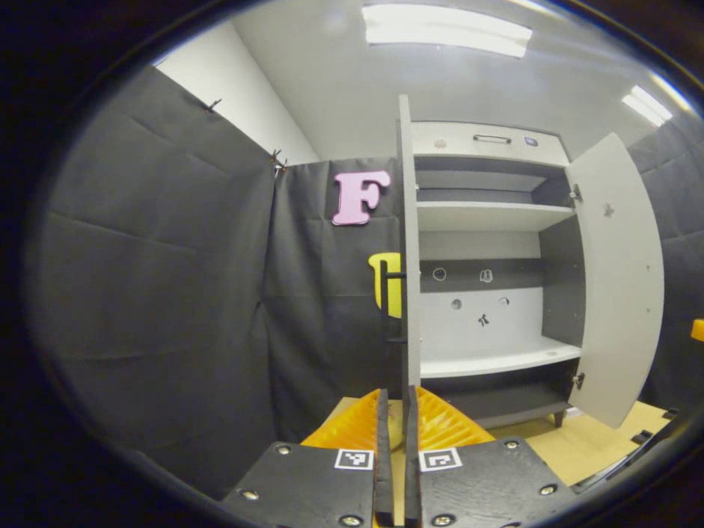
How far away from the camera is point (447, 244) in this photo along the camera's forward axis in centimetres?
82.3

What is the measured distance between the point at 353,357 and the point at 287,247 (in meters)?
0.674

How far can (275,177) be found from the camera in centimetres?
124.8

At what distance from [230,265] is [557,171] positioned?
139.6 centimetres

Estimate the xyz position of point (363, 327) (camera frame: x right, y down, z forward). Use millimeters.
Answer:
(48, 325, 1050)

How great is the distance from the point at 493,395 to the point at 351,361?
2.140 feet

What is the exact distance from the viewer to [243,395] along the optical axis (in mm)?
950

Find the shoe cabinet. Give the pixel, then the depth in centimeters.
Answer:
(488, 139), 45.7 centimeters

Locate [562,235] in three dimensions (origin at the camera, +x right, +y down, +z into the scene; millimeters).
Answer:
(688, -119, 560)

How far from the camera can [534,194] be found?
2.293 ft

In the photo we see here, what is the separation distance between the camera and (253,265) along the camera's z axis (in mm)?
1129

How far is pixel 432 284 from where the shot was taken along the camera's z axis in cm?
82.5

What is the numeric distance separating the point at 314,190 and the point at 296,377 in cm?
108.1

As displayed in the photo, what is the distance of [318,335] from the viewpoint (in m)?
1.071

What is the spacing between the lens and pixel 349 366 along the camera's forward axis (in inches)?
40.84

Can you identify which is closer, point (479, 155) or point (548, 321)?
point (479, 155)

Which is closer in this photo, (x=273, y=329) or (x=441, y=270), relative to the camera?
(x=441, y=270)
